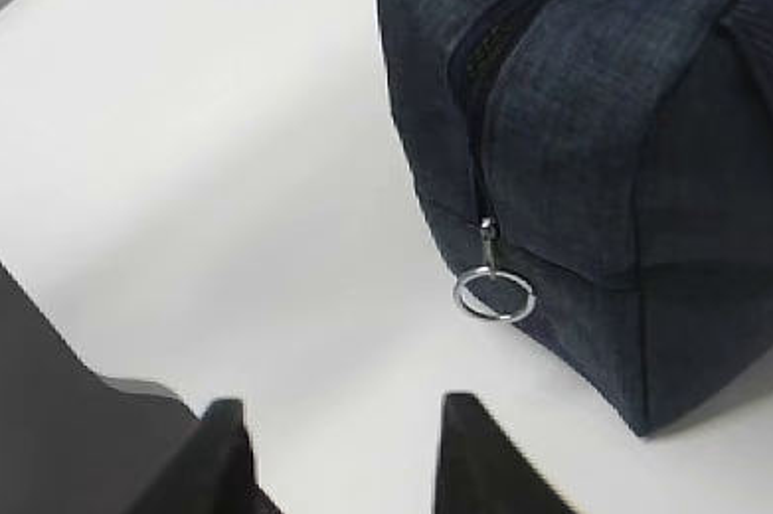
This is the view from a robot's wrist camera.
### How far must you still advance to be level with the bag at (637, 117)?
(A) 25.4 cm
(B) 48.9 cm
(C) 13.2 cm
C

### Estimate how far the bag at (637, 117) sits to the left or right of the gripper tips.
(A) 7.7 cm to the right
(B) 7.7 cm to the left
A

